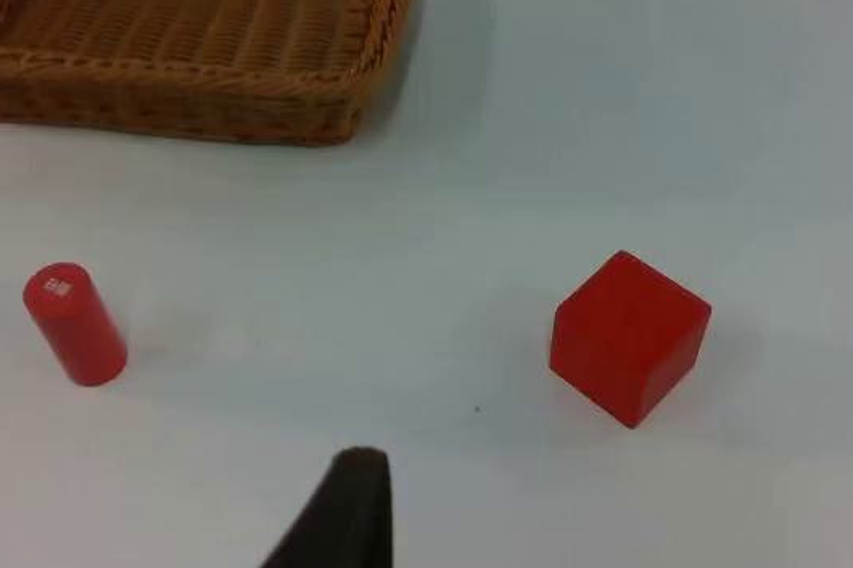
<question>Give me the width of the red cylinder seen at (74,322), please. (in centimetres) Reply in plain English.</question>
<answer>The red cylinder seen at (74,322) has a width of 2.9 cm.</answer>
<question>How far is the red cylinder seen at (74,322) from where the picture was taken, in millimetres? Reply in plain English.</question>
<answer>The depth of the red cylinder seen at (74,322) is 433 mm.</answer>
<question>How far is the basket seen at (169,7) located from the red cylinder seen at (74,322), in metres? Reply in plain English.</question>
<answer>The basket seen at (169,7) and the red cylinder seen at (74,322) are 0.301 m apart.</answer>
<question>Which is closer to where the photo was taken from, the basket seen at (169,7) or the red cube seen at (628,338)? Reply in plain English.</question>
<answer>Of the basket seen at (169,7) and the red cube seen at (628,338), the shallower in depth is the red cube.</answer>
